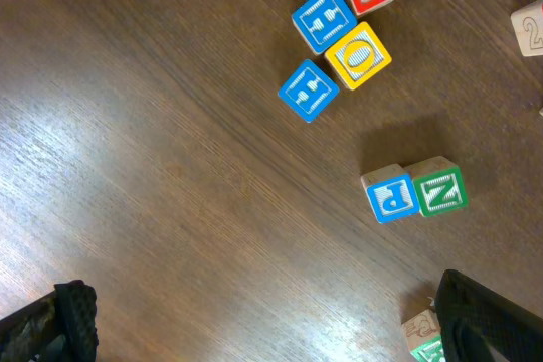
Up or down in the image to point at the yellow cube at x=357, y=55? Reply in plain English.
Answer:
For pointing at the yellow cube at x=357, y=55, the required shift in the wrist image is up.
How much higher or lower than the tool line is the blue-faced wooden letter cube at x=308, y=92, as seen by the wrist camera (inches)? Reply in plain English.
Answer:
To line the gripper up with the blue-faced wooden letter cube at x=308, y=92 in its own frame, it must move 1.2 inches up.
